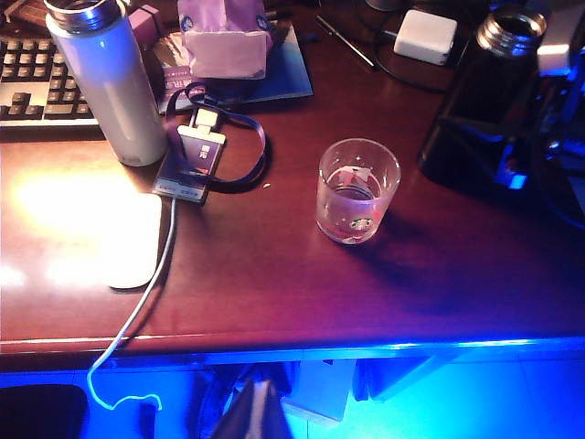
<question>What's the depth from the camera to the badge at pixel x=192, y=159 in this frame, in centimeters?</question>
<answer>50.6 centimeters.</answer>
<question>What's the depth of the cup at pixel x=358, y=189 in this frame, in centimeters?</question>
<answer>45.6 centimeters.</answer>
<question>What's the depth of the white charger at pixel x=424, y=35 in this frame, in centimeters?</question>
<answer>60.7 centimeters.</answer>
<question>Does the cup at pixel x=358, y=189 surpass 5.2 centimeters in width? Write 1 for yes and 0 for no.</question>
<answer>1</answer>
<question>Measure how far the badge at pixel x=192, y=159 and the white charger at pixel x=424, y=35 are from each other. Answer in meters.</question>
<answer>0.382 meters.</answer>
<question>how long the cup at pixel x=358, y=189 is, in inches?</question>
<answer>4.4 inches.</answer>
